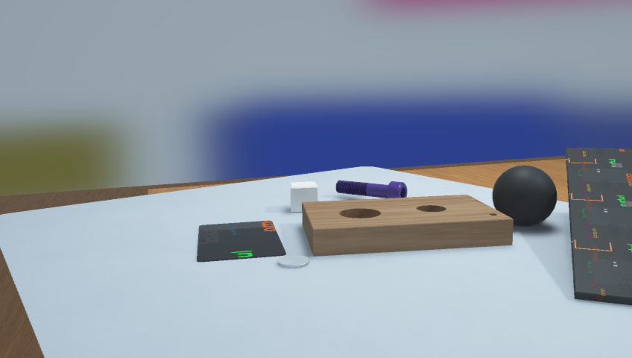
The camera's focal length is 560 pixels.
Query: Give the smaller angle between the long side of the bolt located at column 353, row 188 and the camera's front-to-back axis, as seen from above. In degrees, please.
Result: 55 deg
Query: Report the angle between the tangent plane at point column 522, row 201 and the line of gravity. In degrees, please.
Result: 2 deg
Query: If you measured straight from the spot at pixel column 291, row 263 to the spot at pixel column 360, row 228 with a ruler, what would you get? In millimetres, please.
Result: 49 mm
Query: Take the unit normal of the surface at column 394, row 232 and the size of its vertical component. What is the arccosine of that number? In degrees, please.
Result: 90 deg
